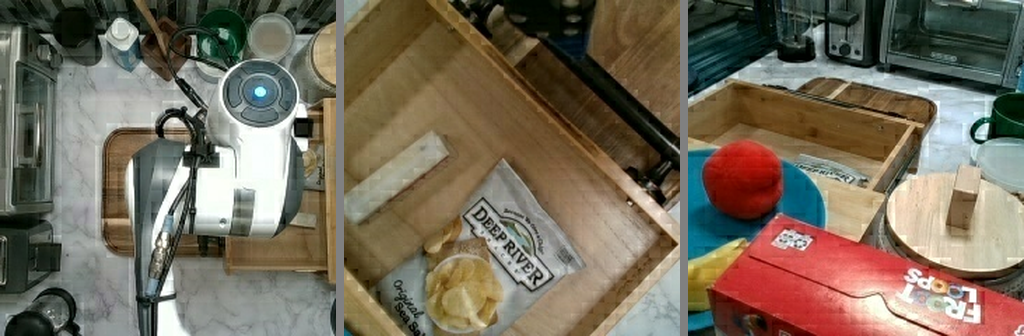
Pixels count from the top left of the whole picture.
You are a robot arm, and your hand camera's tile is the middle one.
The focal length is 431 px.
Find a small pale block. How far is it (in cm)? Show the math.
Position in the image: (393, 177)
Endpoints: (344, 214), (442, 141)
Apparent size = √((442 - 344)² + (214 - 141)²) = 122 px
Actual size ≈ 11.9 cm
Distance from the camera = focal length · actual size / apparent size = 431 · 11.9 / 122 = 42.0 cm
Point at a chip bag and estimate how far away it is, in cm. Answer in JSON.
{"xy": [495, 266], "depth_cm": 40.3}
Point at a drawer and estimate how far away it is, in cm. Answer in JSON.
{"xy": [488, 132], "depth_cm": 45.4}
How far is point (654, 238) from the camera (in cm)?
42.9
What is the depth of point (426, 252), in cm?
41.9
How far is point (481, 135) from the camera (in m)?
0.45
